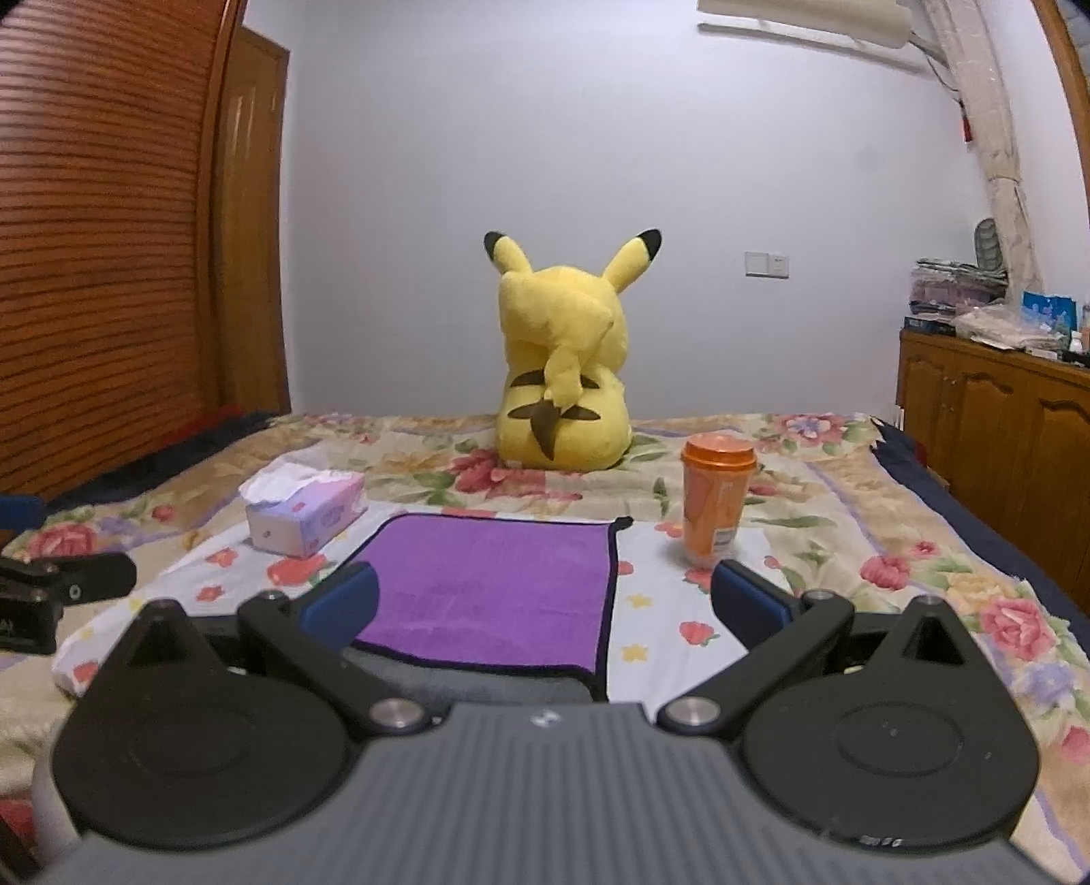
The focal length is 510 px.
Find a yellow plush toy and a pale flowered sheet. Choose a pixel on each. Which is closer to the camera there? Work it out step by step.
Yellow plush toy: pixel (562, 318), depth ≈ 79.4 cm
Pale flowered sheet: pixel (842, 527), depth ≈ 62.4 cm
Depths: 62.4 < 79.4
Closer to the camera: pale flowered sheet
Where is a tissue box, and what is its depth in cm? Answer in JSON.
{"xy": [297, 527], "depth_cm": 51.9}
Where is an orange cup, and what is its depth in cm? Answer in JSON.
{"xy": [721, 465], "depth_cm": 48.3}
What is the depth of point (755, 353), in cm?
175.6
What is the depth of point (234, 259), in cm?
159.2
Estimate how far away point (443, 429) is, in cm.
114.1
